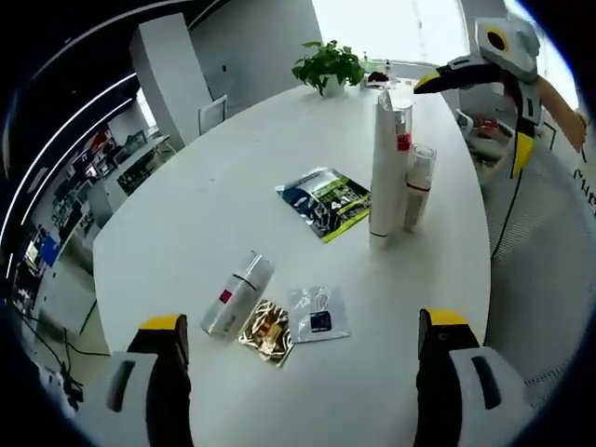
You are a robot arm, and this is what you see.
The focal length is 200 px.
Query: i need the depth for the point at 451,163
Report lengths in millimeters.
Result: 322 millimeters
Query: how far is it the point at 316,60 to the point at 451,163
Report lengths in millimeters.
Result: 817 millimeters
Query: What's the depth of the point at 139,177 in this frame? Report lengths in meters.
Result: 2.321 meters
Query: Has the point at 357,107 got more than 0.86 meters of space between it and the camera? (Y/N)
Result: N
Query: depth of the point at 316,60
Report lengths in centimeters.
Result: 72.4 centimeters
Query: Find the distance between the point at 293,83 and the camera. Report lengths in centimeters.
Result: 220.4 centimeters
